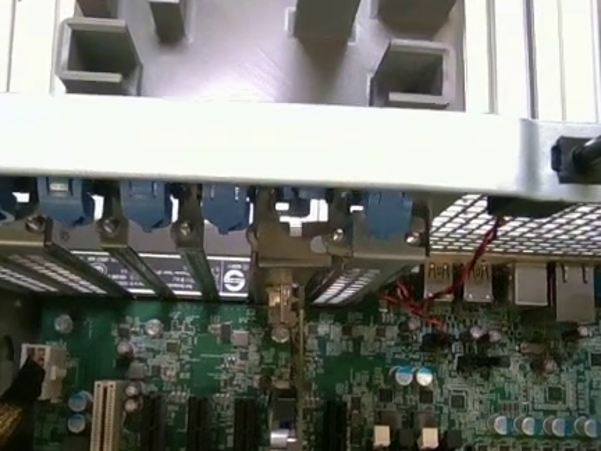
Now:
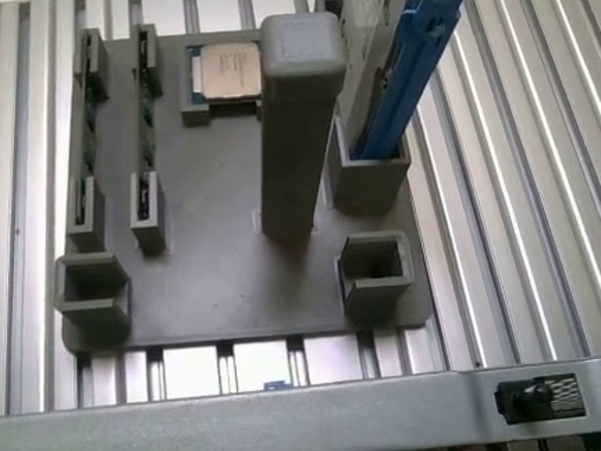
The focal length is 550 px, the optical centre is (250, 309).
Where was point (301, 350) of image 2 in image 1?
hidden
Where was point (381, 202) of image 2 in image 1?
[431, 19]
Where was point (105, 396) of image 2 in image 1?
hidden
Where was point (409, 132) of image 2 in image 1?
out of view
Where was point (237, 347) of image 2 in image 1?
hidden
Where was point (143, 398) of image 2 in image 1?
hidden
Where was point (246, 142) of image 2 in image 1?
out of view
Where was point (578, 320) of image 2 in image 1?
out of view
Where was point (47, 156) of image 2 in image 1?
out of view
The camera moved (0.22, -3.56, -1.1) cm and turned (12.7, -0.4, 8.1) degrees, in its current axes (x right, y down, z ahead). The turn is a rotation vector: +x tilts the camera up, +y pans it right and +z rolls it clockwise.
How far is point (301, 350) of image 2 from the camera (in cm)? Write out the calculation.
In image 1: hidden, so can't triangulate
Estimated depth: about 30.7 cm
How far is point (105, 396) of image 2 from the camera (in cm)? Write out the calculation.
In image 1: hidden, so can't triangulate
Estimated depth: about 29.4 cm
